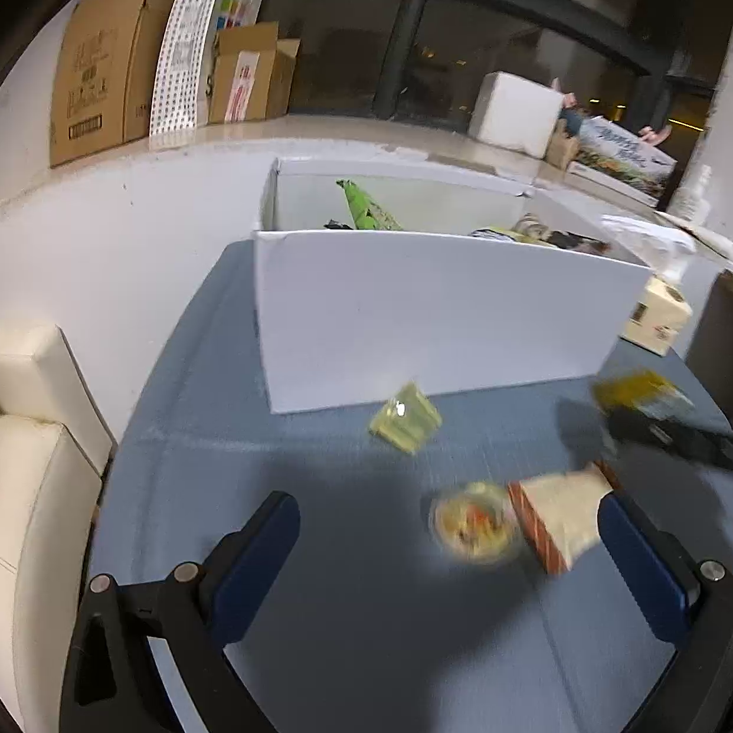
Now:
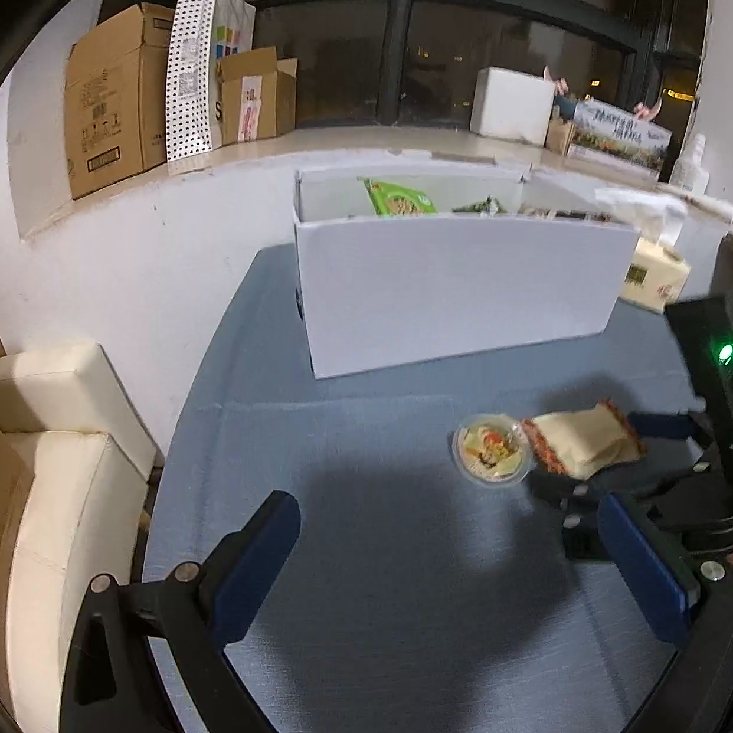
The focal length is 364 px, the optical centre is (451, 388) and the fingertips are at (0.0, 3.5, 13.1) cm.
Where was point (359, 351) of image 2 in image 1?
[323, 385]
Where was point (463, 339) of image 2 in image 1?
[444, 378]
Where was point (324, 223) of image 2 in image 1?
[290, 233]
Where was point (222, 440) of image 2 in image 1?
[163, 478]
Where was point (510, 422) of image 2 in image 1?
[496, 494]
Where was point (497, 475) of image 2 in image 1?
[478, 554]
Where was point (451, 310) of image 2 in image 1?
[434, 345]
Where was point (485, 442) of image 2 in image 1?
[467, 517]
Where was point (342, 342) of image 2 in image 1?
[302, 374]
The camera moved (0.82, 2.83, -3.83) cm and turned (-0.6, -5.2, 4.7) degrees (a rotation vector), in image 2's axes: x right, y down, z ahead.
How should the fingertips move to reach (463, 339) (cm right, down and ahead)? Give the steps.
In image 1: (444, 378)
Lens distortion: small
Without the rotation = (444, 378) rotated by (0.6, 5.2, -4.7) degrees = (476, 373)
Shift in y = 373 - 339 = 34 px
Pixels from centre = 373 - 388 = -15 px
Depth = (focal length · move down - pixels from centre · move ahead) / shift = (364 · 2.83 - (-15) · (-3.83)) / 34 = (1030.12 - 57.45) / 34 = 972.67 / 34 = 28.6 cm
Right of the camera = (x - centre x) · depth / focal length = (463 - 451) · 28.6 / 364 = 0.9 cm
Down from the camera = (y - centre y) · depth / focal length = (339 - 388) · 28.6 / 364 = -3.9 cm
From the fingertips = (right, down, depth) - fingertips = (0.9, -3.9, 28.6) - (0.0, 3.5, 13.1) = (0.9, -7.4, 15.5) cm
Is that point where the fingertips would close? no
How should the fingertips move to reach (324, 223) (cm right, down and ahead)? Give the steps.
In image 1: (290, 233)
Lens distortion: too large to triangulate
Estimated depth ≈ 18.2 cm
Right of the camera ≈ -7.2 cm
Down from the camera ≈ -9.3 cm
From the fingertips = (right, down, depth) - fingertips = (-7.2, -9.3, 18.2) - (0.0, 3.5, 13.1) = (-7.2, -12.8, 5.1) cm
Is that point where the fingertips would close? no
